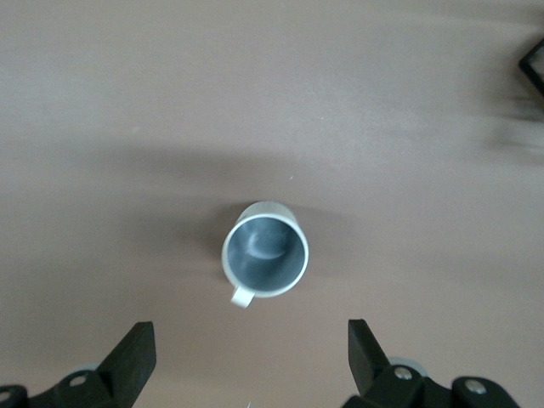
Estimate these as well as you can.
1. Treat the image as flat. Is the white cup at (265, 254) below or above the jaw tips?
above
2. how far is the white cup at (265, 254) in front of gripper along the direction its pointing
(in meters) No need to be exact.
about 0.24 meters
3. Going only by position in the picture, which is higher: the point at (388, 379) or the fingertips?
the fingertips
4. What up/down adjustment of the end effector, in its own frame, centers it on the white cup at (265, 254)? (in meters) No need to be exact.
down: 0.03 meters
